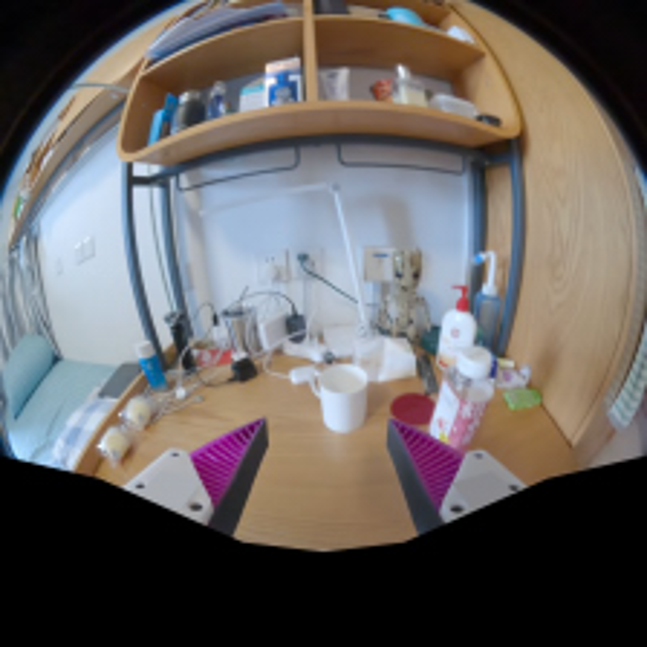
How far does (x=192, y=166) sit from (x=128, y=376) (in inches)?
28.55

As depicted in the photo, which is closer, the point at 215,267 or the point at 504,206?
the point at 504,206

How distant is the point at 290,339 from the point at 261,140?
461 millimetres

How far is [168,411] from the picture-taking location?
1.384 feet

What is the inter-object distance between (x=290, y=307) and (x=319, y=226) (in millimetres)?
228

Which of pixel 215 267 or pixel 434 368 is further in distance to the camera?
pixel 215 267

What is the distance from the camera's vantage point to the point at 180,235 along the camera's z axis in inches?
23.68

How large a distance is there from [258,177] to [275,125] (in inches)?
9.16

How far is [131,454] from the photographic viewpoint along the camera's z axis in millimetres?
305

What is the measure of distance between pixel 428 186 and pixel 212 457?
697 millimetres

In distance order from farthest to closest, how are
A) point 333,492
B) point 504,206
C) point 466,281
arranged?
1. point 466,281
2. point 504,206
3. point 333,492

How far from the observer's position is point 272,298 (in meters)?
0.67

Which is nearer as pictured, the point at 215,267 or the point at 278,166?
the point at 278,166

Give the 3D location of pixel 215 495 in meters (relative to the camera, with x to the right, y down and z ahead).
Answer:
(-0.041, 0.065, 0.071)

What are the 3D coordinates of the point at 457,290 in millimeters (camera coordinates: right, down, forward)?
(387, -94, 659)

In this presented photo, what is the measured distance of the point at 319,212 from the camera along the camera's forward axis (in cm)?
58.5

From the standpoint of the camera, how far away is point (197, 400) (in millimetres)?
460

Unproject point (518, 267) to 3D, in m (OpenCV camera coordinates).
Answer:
(0.417, -0.119, 0.412)

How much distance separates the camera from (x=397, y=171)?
540 mm

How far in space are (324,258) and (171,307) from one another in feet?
1.56

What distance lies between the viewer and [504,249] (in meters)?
0.48

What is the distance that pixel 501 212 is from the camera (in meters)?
0.46

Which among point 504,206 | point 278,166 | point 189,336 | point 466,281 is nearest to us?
point 504,206
